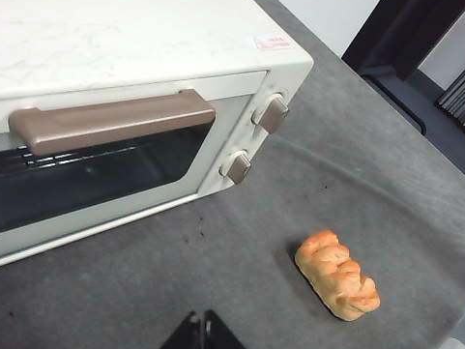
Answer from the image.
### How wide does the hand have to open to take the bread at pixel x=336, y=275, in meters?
0.060 m

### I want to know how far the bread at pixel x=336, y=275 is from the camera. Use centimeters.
48.8 cm

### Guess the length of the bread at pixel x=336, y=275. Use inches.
4.1 in

